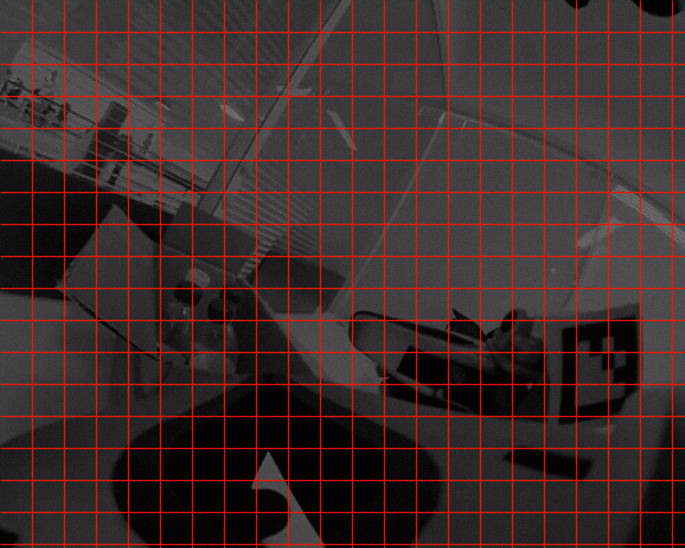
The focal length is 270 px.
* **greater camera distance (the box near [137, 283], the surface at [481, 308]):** surface at [481, 308]
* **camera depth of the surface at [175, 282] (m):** 0.428
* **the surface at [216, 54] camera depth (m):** 0.398
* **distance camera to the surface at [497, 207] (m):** 1.589
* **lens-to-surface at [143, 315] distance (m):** 0.199
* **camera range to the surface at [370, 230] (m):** 1.564
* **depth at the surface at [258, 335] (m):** 0.435
